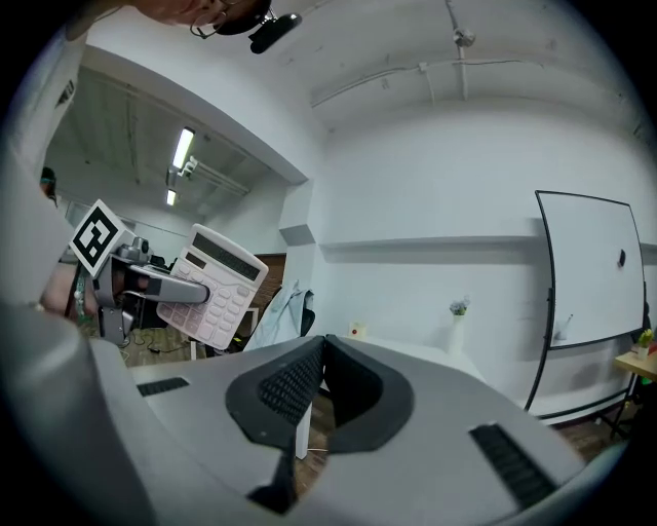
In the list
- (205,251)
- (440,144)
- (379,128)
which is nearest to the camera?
(205,251)

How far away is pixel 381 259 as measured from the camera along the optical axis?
1270 millimetres

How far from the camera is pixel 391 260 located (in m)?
1.22

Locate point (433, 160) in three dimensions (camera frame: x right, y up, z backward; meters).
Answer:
(0.861, 0.819, -1.012)

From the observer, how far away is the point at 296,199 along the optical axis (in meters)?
1.54

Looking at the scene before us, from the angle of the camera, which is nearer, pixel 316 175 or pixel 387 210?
pixel 387 210

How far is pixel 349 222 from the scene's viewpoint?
1333 millimetres

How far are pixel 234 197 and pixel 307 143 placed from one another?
115.52 inches

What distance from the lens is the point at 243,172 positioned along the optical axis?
111.03 inches

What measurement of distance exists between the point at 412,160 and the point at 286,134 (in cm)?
121.7

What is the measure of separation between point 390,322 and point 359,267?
52.5 centimetres

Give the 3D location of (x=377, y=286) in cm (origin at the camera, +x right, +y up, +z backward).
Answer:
(39.2, -21.8, -123.7)

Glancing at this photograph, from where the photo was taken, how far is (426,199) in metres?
1.00

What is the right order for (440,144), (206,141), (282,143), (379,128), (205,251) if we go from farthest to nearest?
(206,141) > (379,128) > (282,143) > (440,144) > (205,251)

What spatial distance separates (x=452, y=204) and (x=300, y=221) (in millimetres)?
1251

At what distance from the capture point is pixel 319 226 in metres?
1.48

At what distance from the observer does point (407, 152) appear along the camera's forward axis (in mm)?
1159

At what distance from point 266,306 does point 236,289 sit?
1093 millimetres

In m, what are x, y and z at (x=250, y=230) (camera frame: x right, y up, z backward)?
(-1.335, 0.493, -2.443)

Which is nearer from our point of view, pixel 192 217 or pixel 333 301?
pixel 333 301

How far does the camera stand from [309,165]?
5.015 ft

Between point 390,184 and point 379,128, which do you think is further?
point 379,128

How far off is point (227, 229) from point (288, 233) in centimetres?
255.7
